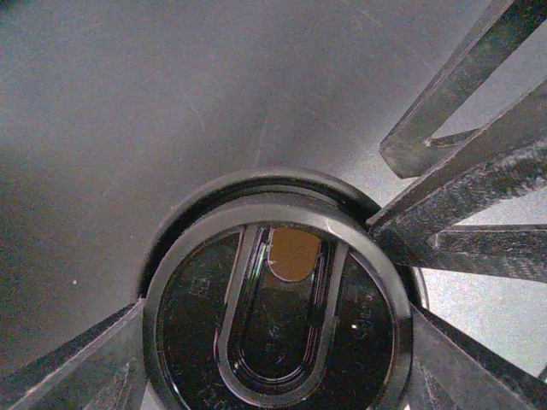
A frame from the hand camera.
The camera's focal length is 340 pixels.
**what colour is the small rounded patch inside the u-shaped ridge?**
orange-brown

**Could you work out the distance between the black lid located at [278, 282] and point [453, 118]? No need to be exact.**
I get 7 in.

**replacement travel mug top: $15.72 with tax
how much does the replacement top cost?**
it costs $15.72.

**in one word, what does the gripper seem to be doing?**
grasping

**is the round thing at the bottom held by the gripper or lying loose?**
held by the gripper

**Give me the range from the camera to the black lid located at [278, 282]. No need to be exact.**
Close to 4 in.

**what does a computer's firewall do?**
filters network traffic

